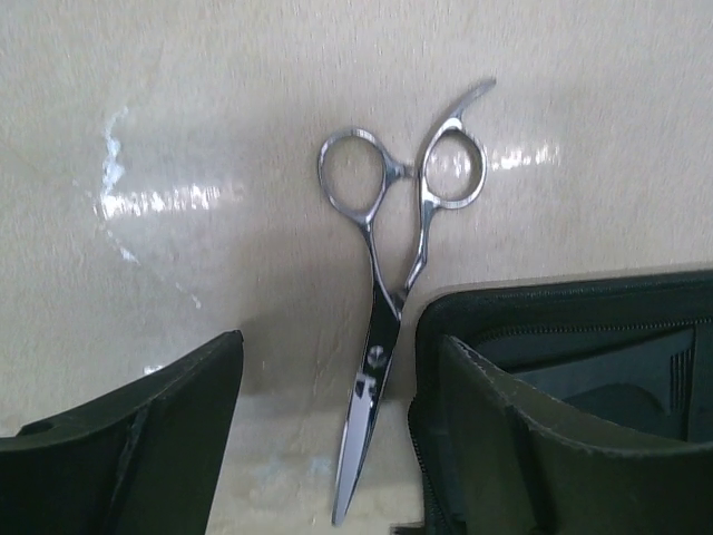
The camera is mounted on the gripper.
How far are the gripper fingertips from the zip case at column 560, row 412? [centimeters] -> 8.0cm
How much lateral travel brings the tool tip in line with the scissors? [centimeters] -> right 1.6cm
From the camera, how far is the scissors? [centimeters] -> 15.0cm
